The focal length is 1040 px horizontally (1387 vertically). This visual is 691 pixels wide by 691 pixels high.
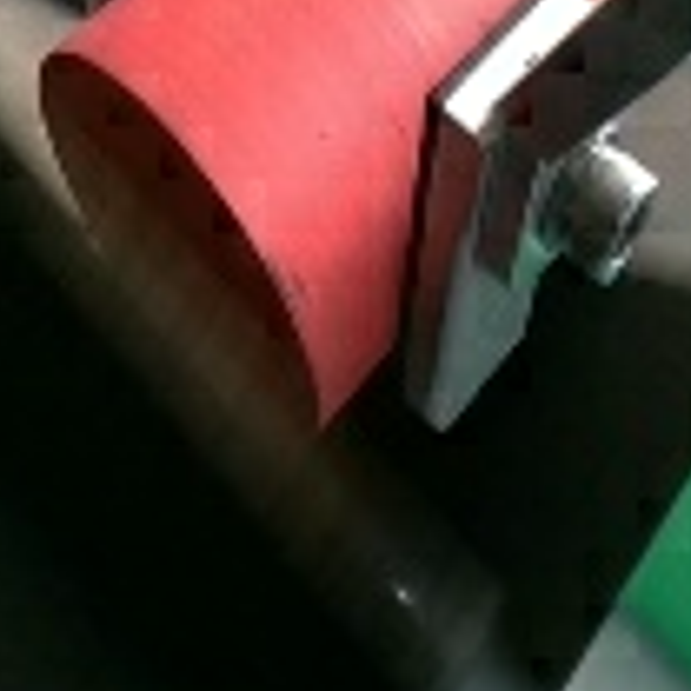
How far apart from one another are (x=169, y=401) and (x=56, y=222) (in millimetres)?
19

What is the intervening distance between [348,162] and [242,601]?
39mm

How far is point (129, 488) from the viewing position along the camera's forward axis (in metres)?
0.107

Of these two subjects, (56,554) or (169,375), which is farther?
(56,554)

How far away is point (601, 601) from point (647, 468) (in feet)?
0.060

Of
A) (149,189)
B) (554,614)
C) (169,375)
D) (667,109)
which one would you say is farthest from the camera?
(667,109)

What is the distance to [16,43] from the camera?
0.318m

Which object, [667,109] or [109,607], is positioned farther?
[667,109]

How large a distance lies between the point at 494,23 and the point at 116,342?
0.058m

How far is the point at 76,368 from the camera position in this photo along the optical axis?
10.5 cm

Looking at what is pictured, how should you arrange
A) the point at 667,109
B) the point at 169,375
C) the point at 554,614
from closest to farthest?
the point at 169,375, the point at 554,614, the point at 667,109

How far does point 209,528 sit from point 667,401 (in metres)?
0.097

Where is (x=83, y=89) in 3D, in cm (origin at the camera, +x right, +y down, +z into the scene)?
(-3.1, -2.2, 12.0)

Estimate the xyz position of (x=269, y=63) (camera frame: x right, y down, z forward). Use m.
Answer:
(-0.009, -0.023, 0.116)

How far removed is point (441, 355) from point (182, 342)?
1.50 inches

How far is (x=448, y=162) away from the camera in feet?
0.371

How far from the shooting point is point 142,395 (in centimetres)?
9.7

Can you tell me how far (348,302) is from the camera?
0.116m

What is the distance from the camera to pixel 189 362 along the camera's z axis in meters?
0.095

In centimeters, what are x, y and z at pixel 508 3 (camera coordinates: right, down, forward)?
(1.9, -3.1, 12.9)

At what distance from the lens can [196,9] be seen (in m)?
0.119

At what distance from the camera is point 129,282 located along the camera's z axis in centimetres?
9.8
